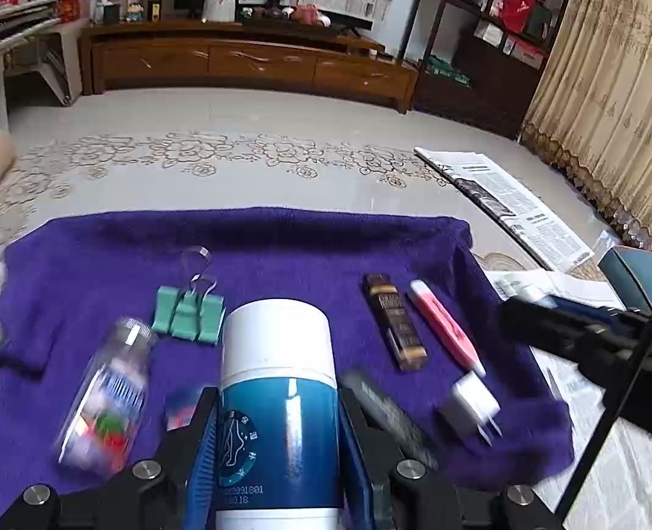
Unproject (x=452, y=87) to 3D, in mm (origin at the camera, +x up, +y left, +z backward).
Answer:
(1158, -847, -2152)

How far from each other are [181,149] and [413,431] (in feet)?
1.214

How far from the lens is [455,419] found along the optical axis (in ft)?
0.674

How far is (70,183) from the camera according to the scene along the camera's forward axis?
309 millimetres

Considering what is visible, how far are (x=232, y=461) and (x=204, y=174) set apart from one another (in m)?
0.329

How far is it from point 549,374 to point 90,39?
212.0cm

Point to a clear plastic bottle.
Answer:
[110, 393]

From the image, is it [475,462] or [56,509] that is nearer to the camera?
[56,509]

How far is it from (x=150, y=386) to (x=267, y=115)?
1621 millimetres

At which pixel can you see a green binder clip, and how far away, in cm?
[186, 313], 21.1 cm

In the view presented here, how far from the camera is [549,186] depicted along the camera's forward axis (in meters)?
2.041

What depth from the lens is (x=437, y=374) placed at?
24.1cm

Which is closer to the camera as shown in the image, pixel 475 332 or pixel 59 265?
pixel 59 265

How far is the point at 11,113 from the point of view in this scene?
1311 millimetres

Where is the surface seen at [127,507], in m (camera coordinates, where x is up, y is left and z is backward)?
(-0.047, 0.038, -0.054)

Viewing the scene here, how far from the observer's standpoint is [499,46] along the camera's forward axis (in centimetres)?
199.3

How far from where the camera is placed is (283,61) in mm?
1756

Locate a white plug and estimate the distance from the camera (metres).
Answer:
(471,405), 0.198 metres

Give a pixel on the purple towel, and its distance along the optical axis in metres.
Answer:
(283,246), 0.284 metres

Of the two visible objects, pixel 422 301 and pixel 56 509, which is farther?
pixel 422 301

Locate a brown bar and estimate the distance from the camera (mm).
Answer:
(396,320), 254 mm

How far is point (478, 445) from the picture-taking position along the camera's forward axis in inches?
7.65

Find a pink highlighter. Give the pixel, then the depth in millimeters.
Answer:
[442,326], 261 millimeters
